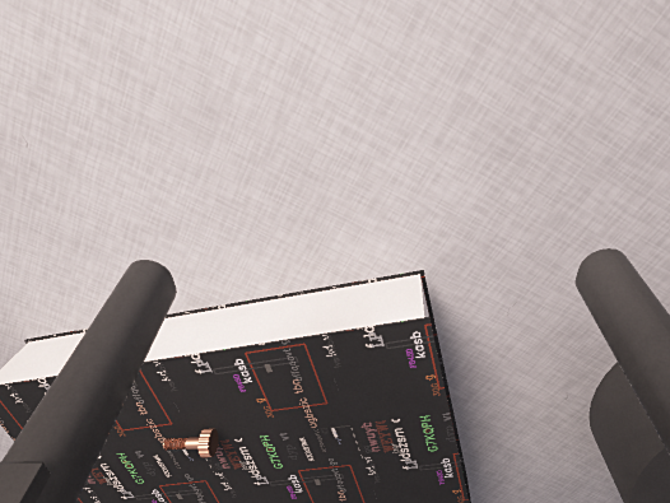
Measured from the fingertips, the roll of tape at (641, 445) is 15.9 cm away.
Relative to the gripper, the book at (284, 420) is on the left.
Along where the gripper points, the separation between its tips and the book at (284, 420) is 3.2 cm.
The side-to-side move that centers the gripper on the bolt at (203, 443) is 7.2 cm left.
Looking at the spot at pixel (491, 138) and the spot at pixel (335, 478), the one closer to the robot's fingers is the spot at pixel (491, 138).
